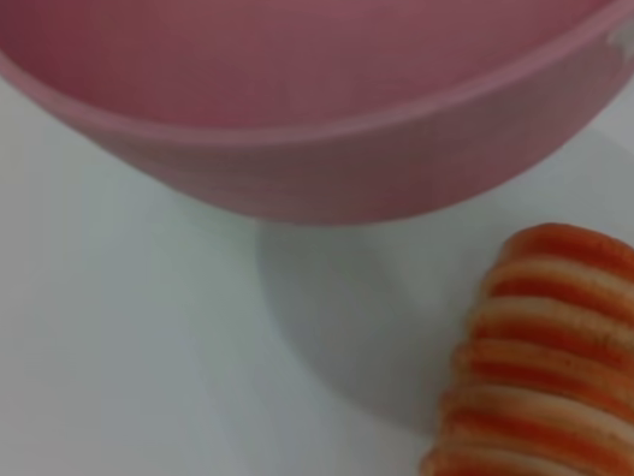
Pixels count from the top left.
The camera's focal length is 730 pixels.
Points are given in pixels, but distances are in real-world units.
How much distance lies between the point at (344, 459) and the point at (276, 305), point to point? No need to be exact. The vector from the point at (344, 459) to the point at (276, 305) has a length of 59 millimeters.
Now determine: the point at (66, 144) or the point at (276, 305), which is farther from the camera? In terms of distance to the camera, between the point at (66, 144) and the point at (276, 305) the larger belongs to the point at (66, 144).
Please report the distance between the lens and the point at (344, 459). No need to be exact. From the viewpoint of this photo, the point at (344, 459) is 227 millimeters away.
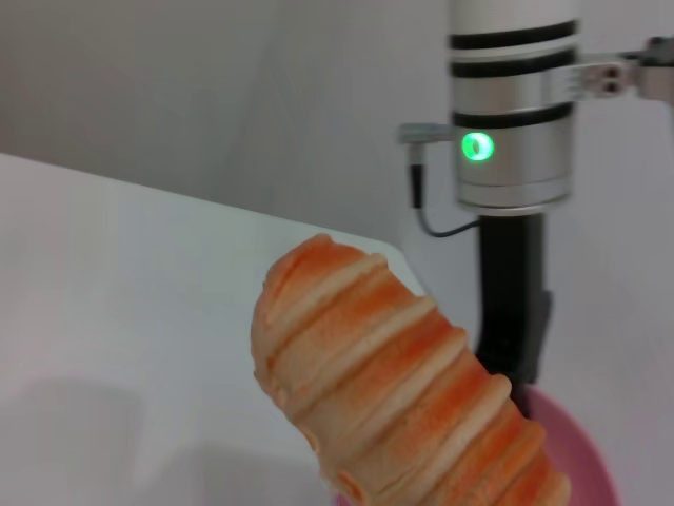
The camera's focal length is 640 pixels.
How much distance lies between the point at (233, 266) and the point at (637, 284), point to point? No need to be exact. The vector from the point at (233, 266) to the point at (637, 284) has a length of 407 millimeters.
Now determine: the point at (233, 266) or the point at (637, 284), which is farther from the camera? In terms of distance to the camera, between the point at (233, 266) and the point at (637, 284) the larger belongs to the point at (233, 266).
Please report the distance between the lens and the point at (387, 116). No need to be exact. From the viewpoint of this photo, the point at (387, 116) is 957 millimeters away.
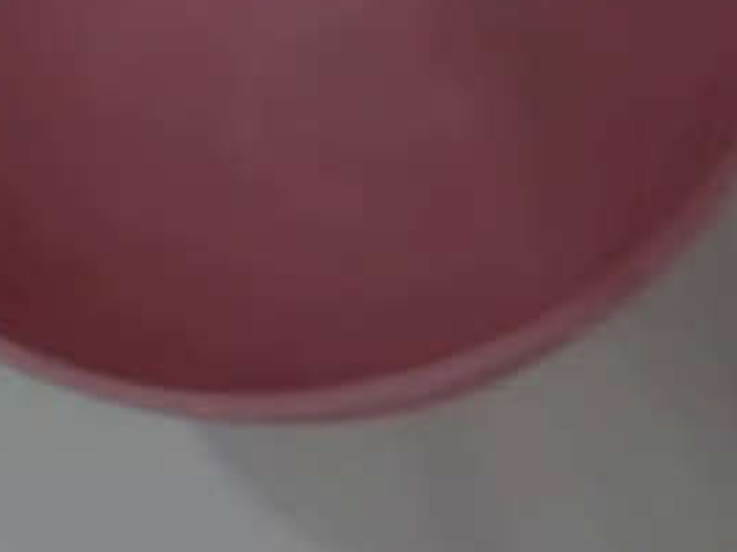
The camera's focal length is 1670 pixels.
How much distance lies between the bowl at (297, 65) and the point at (530, 525), point to point? No need to be exact. The vector from the bowl at (297, 65) to the point at (530, 525) has a length of 96 millimeters.
Please report the distance between the lens and the bowl at (297, 65). No need to be exact. From the viewpoint of this photo, the bowl at (297, 65) is 314 millimeters away.
